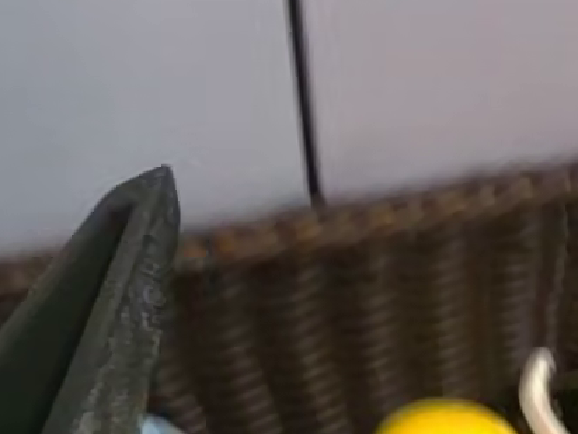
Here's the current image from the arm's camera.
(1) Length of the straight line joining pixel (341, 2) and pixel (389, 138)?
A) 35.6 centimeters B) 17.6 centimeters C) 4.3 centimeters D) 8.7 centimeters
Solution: C)
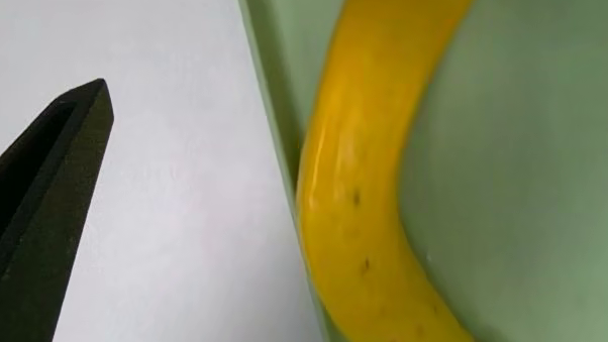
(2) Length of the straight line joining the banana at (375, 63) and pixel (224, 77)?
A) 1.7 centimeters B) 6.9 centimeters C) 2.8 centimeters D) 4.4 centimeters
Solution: B)
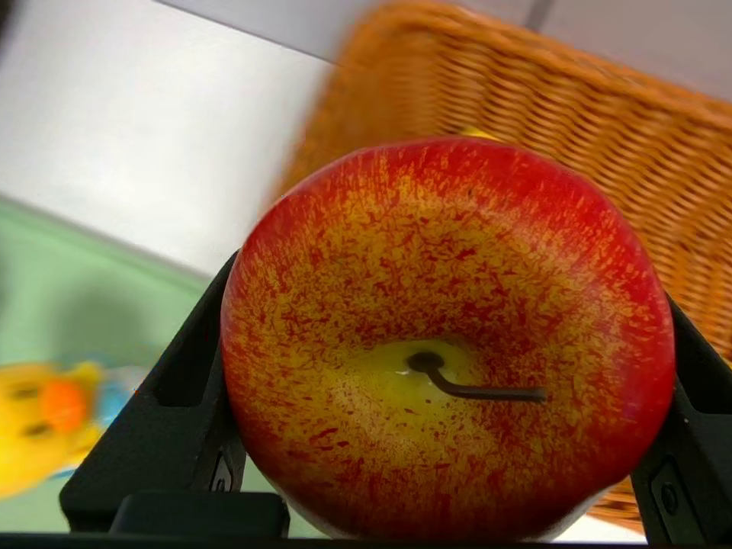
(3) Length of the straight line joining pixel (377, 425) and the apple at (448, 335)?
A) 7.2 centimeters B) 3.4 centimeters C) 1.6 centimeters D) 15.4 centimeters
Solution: C)
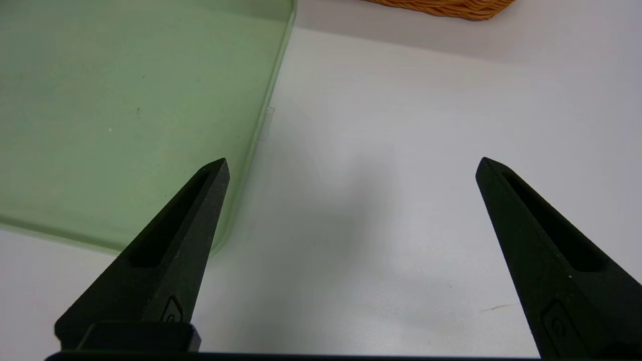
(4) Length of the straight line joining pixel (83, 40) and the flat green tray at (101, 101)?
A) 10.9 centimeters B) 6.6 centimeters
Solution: B)
